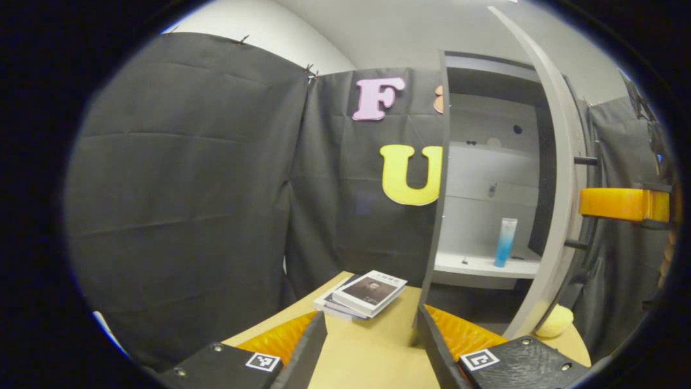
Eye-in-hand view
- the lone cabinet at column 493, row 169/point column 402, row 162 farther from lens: Point column 402, row 162.
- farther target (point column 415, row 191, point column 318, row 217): Point column 318, row 217.
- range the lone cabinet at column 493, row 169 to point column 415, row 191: 44.6 cm.
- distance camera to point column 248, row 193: 98.8 cm.
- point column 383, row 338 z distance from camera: 51.4 cm.
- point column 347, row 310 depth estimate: 65.4 cm.
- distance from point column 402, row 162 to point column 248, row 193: 80.8 cm.
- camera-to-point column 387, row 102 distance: 108.3 cm.
